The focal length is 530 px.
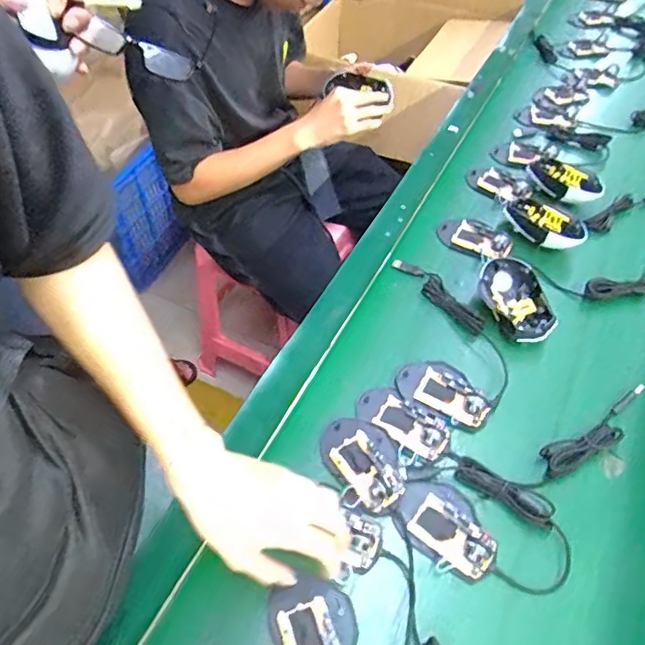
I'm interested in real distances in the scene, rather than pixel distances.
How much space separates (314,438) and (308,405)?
4.5 centimetres

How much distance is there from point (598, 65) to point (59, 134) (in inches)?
43.64

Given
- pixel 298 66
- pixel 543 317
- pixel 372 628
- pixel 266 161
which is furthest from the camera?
pixel 298 66

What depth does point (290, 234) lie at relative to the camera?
1020 mm

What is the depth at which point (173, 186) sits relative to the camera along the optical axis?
37.66 inches

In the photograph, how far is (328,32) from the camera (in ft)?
5.318

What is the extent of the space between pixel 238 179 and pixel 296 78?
0.325m

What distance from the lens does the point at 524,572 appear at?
0.505 metres

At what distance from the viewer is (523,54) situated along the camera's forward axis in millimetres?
1136

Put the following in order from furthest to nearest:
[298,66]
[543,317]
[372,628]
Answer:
1. [298,66]
2. [543,317]
3. [372,628]

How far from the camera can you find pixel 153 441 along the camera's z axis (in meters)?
0.413

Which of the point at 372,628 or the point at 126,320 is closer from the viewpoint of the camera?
the point at 126,320

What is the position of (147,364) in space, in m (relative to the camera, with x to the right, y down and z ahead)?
(-0.134, 0.032, 0.409)

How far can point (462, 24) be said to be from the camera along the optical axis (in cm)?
139.4

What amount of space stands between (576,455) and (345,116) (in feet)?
2.066

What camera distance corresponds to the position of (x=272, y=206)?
1.054 m

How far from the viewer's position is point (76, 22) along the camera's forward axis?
20.66 inches

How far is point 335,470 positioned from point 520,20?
1146 millimetres

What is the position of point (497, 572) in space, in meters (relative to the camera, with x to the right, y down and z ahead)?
(0.166, 0.237, 0.507)

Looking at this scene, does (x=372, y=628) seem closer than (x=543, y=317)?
Yes

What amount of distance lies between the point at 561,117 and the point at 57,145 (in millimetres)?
905

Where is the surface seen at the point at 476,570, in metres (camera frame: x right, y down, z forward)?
(0.143, 0.230, 0.496)

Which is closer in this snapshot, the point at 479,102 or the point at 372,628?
the point at 372,628
